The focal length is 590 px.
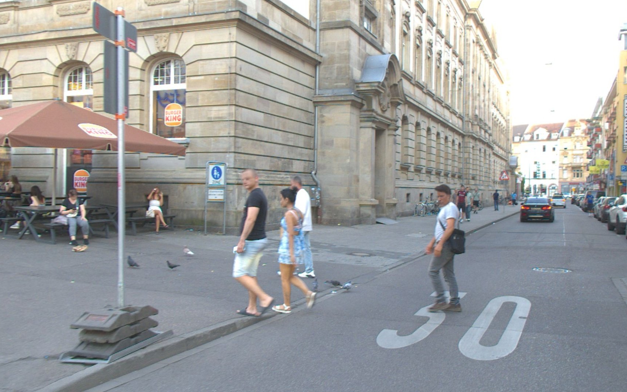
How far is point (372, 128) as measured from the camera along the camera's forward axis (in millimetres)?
24375

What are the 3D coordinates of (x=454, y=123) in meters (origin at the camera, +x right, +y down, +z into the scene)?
(11.88, -5.82, 49.80)

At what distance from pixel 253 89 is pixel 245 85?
498 millimetres

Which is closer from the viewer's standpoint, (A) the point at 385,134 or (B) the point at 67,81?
(B) the point at 67,81

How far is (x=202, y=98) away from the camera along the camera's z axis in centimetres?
1857

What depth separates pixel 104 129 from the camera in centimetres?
1569

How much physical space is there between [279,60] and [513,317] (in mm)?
15014

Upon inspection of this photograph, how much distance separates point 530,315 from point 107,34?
5.99m

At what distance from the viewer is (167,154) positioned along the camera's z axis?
53.6 ft

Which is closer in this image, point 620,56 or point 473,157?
point 473,157

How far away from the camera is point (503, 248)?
17452mm

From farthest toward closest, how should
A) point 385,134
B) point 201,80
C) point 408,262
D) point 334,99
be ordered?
point 385,134 > point 334,99 > point 201,80 > point 408,262

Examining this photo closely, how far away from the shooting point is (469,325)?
7.19 meters

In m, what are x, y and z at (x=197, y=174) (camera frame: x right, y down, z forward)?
(-3.64, -0.63, 18.50)

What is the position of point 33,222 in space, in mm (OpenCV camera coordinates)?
(-6685, 594, 14106)

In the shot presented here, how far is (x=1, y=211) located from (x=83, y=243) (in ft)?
9.35

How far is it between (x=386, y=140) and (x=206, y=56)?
11245 millimetres

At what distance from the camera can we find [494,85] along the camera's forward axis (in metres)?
79.3

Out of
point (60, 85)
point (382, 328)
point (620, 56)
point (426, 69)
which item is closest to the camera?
point (382, 328)

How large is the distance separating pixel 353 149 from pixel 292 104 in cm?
330

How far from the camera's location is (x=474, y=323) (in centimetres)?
725

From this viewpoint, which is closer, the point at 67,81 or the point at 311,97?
the point at 67,81

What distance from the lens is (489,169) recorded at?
223ft
